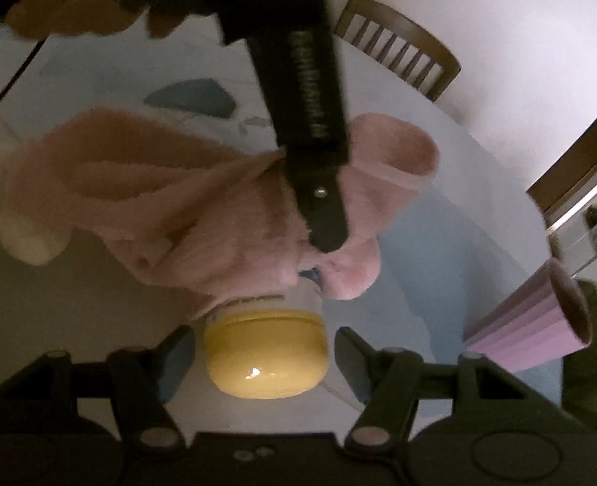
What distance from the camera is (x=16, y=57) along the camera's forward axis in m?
0.247

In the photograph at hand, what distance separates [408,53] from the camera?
3.687ft

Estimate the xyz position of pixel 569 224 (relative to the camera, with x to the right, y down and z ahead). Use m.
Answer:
(2.296, -0.164, 2.378)

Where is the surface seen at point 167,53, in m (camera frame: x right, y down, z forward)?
(-0.143, -0.217, 0.346)

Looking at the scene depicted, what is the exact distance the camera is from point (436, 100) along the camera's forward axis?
3.761 ft

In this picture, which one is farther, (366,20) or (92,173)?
(366,20)

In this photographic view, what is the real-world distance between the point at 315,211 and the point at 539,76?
1329mm

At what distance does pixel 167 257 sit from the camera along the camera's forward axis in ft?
0.480

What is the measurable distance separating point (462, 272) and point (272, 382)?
28.5cm

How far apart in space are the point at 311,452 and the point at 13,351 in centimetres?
17.2

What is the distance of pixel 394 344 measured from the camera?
0.250 meters

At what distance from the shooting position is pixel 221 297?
140 mm

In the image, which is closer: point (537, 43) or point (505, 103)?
point (537, 43)

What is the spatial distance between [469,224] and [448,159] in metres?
0.130

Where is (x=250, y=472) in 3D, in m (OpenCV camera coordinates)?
(-0.007, 0.035, 0.046)

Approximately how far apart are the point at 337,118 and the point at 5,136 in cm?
26.0

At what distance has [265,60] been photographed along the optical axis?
0.082 m

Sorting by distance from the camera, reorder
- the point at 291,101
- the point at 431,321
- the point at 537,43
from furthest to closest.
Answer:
the point at 537,43 > the point at 431,321 > the point at 291,101

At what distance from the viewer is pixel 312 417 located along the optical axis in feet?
0.630

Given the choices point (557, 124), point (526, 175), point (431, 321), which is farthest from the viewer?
point (526, 175)

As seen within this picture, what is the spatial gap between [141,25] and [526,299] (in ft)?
1.664

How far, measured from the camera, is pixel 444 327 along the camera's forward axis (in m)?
0.284

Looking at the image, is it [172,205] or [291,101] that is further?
[172,205]
